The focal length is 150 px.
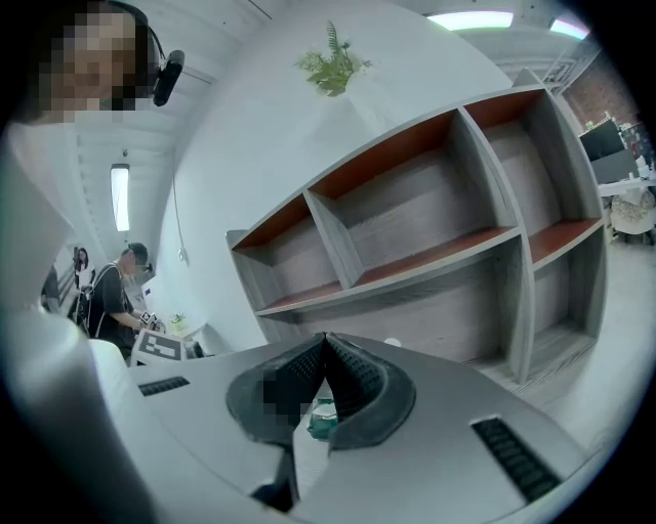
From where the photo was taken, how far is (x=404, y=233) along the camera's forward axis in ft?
1.093

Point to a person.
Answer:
(118, 296)

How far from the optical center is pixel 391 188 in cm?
32.8

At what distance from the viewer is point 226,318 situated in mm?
816

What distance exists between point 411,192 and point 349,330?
40.4 cm

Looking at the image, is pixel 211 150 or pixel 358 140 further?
pixel 211 150

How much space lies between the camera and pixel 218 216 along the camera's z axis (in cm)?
66.7

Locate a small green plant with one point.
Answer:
(330,63)

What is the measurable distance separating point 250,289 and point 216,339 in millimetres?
1015

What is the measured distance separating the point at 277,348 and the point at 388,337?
0.397 meters

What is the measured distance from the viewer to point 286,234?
19.11 inches

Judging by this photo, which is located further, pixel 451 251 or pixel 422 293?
pixel 422 293

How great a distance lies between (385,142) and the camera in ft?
0.690

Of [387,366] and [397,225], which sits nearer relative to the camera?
[387,366]

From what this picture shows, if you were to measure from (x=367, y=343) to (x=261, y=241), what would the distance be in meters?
0.469

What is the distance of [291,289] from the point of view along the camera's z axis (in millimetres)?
511

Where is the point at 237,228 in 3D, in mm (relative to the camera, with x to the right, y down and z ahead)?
(-393, -132, 606)

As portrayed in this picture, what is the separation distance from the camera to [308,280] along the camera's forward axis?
475 mm

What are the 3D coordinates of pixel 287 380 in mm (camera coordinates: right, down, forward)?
(-20, 61, 64)
